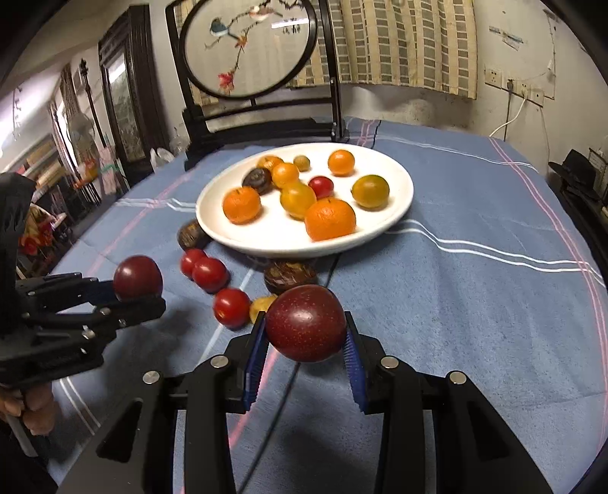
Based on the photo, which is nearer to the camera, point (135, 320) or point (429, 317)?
point (135, 320)

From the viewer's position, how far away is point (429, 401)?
62 mm

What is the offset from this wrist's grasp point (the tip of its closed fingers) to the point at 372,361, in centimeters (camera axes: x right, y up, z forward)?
(2.4, -0.2, -5.0)

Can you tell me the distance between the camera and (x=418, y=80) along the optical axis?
609 millimetres

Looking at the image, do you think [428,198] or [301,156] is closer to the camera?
[428,198]

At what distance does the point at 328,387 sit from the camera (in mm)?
133

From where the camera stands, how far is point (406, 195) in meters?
0.219

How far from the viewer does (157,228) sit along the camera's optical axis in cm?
29.7

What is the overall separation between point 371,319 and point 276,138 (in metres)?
0.414

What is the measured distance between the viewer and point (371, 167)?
0.992 ft

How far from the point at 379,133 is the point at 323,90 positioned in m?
0.615

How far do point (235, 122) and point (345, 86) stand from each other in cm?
66.6

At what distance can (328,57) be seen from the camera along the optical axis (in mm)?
290

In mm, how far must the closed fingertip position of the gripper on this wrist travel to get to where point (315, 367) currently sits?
40

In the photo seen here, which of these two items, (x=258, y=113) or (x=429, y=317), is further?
(x=258, y=113)

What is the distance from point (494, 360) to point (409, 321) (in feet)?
0.257

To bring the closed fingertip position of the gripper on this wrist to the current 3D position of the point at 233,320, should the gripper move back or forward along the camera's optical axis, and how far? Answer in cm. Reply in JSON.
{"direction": "forward", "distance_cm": 3.3}

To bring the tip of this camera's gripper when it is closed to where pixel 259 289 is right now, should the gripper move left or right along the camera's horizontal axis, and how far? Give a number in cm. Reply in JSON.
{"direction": "left", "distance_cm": 4.1}

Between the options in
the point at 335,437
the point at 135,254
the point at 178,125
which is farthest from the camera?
the point at 178,125

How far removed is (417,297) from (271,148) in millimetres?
421

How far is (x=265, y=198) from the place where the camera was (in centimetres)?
29.3

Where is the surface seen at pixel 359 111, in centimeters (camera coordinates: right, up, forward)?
(25.0, 68.0, 91.1)

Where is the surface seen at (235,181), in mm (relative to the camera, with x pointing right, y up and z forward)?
(-104, 114, 321)

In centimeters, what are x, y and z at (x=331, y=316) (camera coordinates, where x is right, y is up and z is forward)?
(1.1, -2.5, 10.1)

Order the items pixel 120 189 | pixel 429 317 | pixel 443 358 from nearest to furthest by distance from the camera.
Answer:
pixel 443 358
pixel 429 317
pixel 120 189

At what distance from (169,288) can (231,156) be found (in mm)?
347

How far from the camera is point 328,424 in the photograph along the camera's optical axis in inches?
4.55
